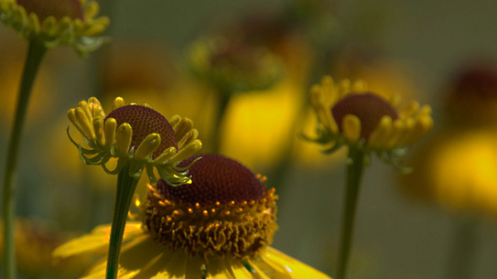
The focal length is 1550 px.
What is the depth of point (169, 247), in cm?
21.3
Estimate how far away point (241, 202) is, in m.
0.211
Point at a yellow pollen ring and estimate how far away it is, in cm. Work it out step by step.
Pixel: (211, 225)
Edges: (144, 221), (276, 227)
Apparent size = √((276 - 144)² + (227 - 221)²) = 132 px
Real size ≈ 1.8 cm
Depth = focal length × real size / apparent size = 1550 × 1.8 / 132 = 21.1 cm
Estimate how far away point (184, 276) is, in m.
0.208
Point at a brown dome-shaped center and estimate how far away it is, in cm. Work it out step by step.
Pixel: (215, 183)
Edges: (157, 184), (262, 182)
Apparent size = √((262 - 157)² + (184 - 182)²) = 105 px
Real size ≈ 1.4 cm
Depth = focal length × real size / apparent size = 1550 × 1.4 / 105 = 20.7 cm
